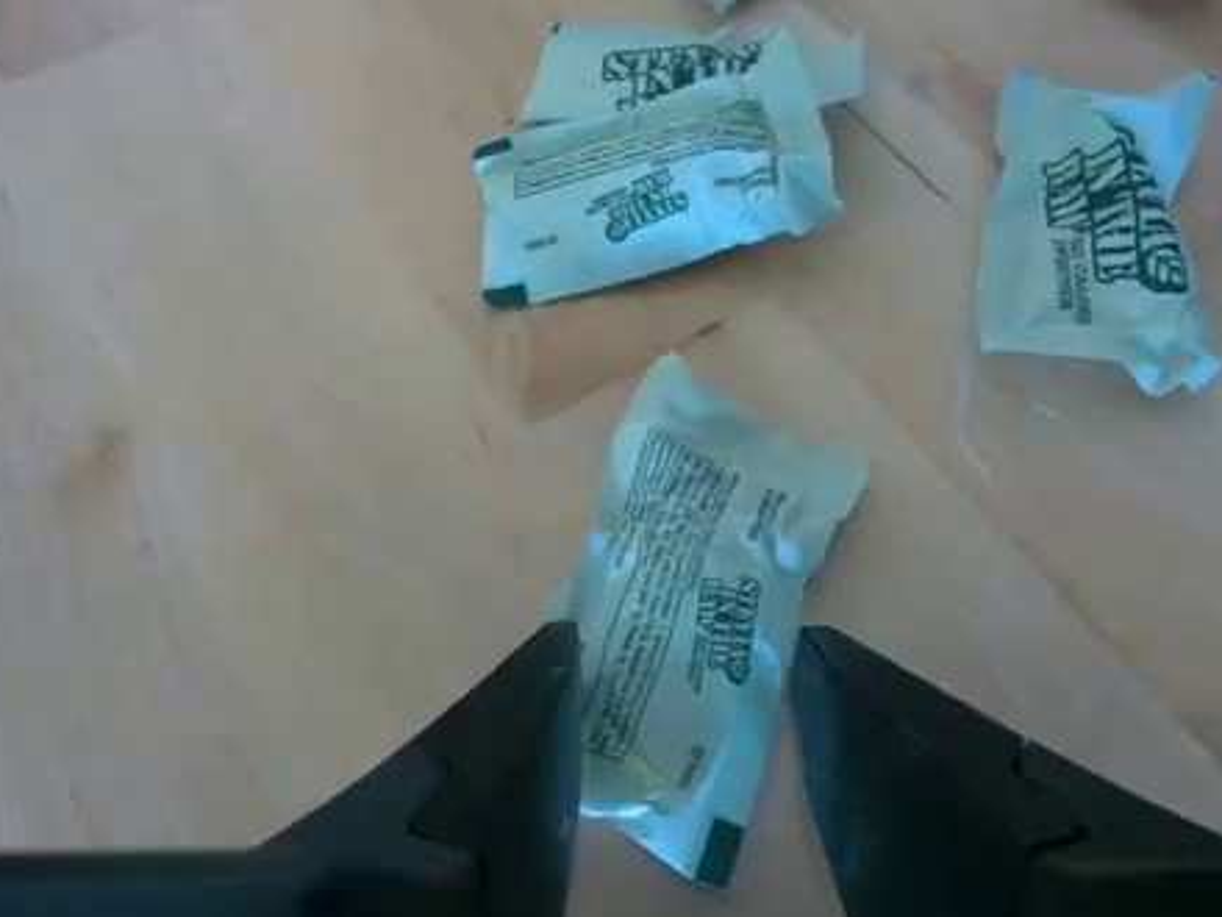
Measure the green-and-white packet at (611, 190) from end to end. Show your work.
Actual size ≈ 5.4 cm
Endpoints: (485, 230), (821, 124)
Size in pixels = √((821 − 485)² + (230 − 124)²) = 352 px
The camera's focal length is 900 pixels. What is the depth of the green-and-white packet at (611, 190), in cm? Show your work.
Depth = focal length × actual size ÷ size in pixels = 900 × 5.4 ÷ 352 = 13.8 cm
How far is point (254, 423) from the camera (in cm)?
13.1
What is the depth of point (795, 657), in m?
0.11
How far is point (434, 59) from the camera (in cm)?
16.4
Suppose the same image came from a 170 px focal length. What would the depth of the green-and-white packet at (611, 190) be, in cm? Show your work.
Depth = focal length × actual size ÷ size in pixels = 170 × 5.4 ÷ 352 = 2.6 cm
